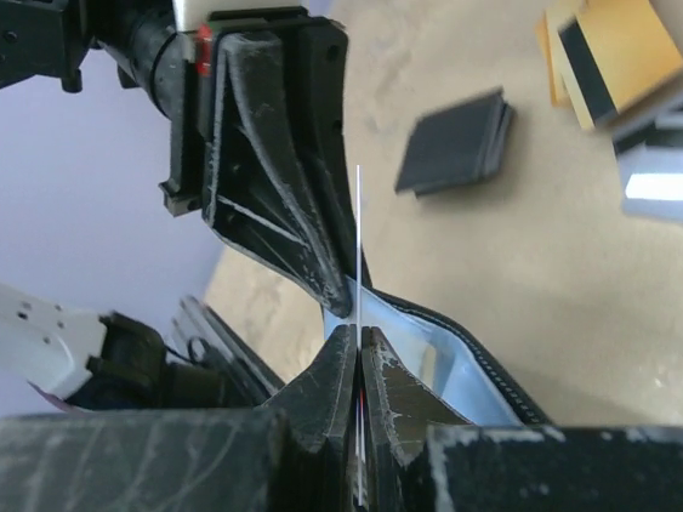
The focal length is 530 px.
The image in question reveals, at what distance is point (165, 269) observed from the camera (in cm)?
80.0

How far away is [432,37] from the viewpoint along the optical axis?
48.7 centimetres

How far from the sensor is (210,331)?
0.681m

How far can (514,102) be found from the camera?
35.7cm

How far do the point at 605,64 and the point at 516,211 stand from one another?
0.095 meters

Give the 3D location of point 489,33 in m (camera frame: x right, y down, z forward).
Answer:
(0.118, -0.178, 0.412)

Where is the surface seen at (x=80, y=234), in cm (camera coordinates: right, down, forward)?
(-35.8, -2.9, 73.8)

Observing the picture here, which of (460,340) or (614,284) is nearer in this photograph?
(460,340)

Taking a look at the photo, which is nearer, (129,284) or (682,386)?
(682,386)

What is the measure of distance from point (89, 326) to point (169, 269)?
1.079 ft

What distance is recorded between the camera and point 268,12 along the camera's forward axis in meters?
0.221

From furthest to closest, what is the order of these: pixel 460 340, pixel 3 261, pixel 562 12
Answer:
pixel 3 261 > pixel 562 12 > pixel 460 340

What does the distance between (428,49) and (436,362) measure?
0.371 m

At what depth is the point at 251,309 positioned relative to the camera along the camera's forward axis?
61.0cm

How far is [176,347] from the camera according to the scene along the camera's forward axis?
2.525ft

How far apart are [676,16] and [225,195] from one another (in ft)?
0.841

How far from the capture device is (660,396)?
21.2cm

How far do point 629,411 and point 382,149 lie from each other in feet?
1.074

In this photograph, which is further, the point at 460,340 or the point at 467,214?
the point at 467,214

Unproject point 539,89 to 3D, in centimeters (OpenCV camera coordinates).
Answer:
(13.1, -11.1, 34.1)

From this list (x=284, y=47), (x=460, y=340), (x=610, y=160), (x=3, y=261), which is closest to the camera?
(x=460, y=340)

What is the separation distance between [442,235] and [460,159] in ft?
0.186

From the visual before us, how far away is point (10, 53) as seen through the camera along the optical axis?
26.3 cm
